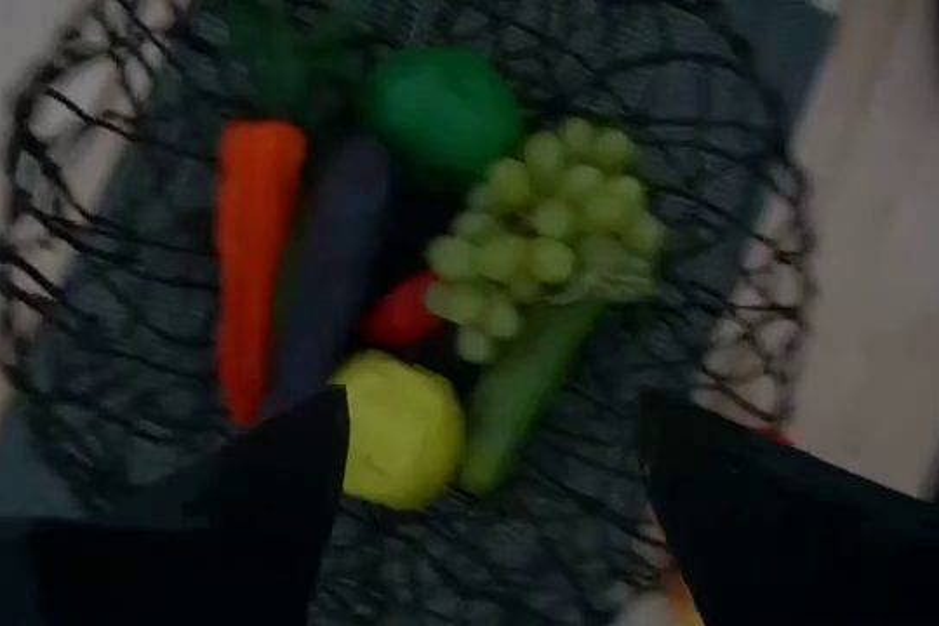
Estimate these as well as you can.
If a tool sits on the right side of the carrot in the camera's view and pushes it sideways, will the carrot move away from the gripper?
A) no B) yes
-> B
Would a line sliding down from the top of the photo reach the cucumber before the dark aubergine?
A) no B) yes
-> A
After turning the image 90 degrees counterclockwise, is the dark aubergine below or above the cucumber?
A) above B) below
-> B
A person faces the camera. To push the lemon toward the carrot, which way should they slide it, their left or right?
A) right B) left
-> A
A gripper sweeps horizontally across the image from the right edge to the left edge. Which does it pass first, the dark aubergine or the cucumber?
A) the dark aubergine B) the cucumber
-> B
